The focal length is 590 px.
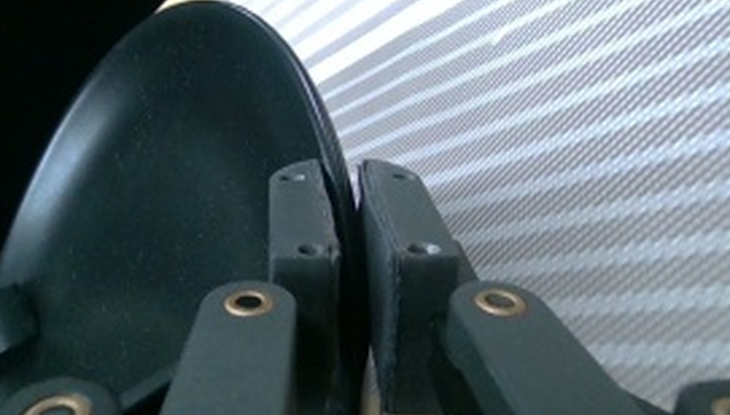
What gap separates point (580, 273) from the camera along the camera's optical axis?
17.4cm

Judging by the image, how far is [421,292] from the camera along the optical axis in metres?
0.08

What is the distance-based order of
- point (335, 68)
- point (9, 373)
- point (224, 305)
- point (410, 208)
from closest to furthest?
point (224, 305) → point (410, 208) → point (9, 373) → point (335, 68)

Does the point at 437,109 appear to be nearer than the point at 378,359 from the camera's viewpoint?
No

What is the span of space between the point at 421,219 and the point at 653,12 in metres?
0.13

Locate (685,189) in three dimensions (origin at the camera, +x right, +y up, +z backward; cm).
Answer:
(8.1, 0.5, -16.0)

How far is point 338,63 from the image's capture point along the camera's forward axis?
0.977 ft

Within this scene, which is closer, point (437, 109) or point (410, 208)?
point (410, 208)

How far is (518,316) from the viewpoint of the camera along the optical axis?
0.226ft

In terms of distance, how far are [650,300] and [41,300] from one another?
204 mm

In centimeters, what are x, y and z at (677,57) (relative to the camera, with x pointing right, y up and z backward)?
(8.5, 4.2, -17.1)

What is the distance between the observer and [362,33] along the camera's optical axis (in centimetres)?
28.9

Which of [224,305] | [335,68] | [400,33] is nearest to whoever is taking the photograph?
[224,305]

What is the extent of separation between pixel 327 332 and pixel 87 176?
178mm

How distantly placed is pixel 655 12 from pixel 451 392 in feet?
0.50

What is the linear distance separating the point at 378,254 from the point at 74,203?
178 millimetres

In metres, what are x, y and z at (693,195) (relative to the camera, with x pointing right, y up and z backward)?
(0.082, 0.003, -0.158)

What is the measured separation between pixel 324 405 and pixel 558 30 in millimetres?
164

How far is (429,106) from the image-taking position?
0.783 feet

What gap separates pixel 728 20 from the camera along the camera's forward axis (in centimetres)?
16.4

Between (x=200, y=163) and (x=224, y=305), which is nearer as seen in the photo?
(x=224, y=305)

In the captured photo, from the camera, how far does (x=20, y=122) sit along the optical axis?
122.1 cm

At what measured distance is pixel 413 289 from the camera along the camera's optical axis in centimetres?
7.7
